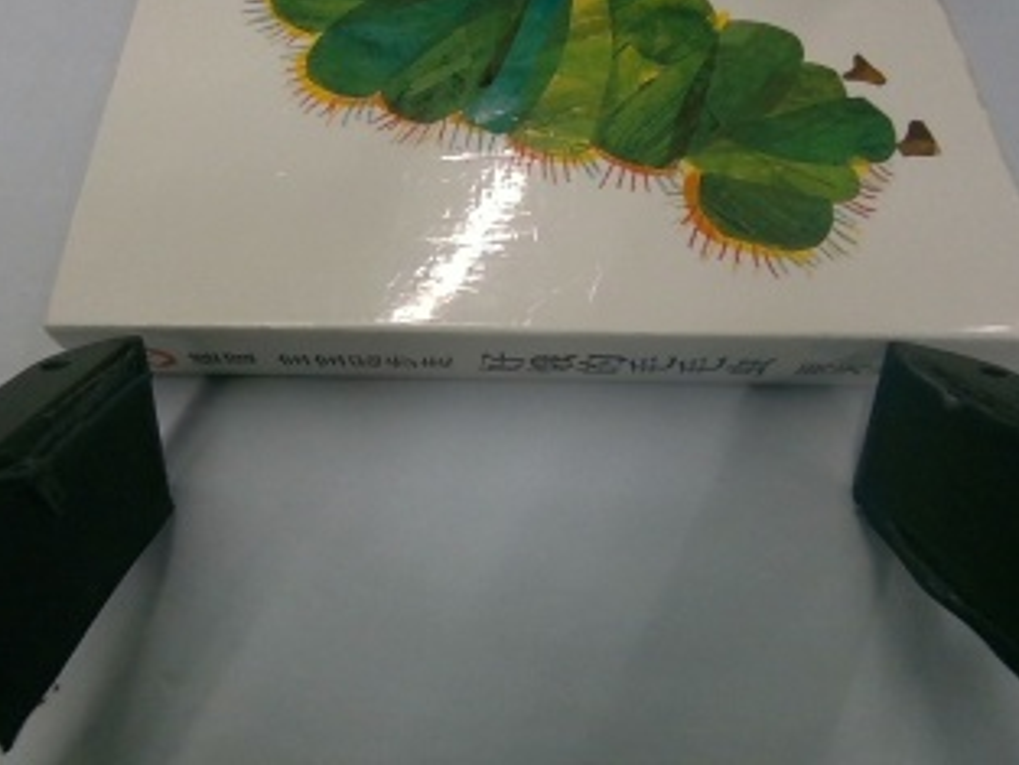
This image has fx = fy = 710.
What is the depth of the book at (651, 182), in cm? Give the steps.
Physical span ≈ 12.3 cm
Opposite edges: (86, 182), (1010, 182)
Span in pixels = 1010 − 86 = 924 px
Depth = focal length × physical span ÷ span in pixels = 710 × 12.3 ÷ 924 = 9.5 cm
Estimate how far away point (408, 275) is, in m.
0.091
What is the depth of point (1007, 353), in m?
0.091
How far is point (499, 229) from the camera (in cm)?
9.4
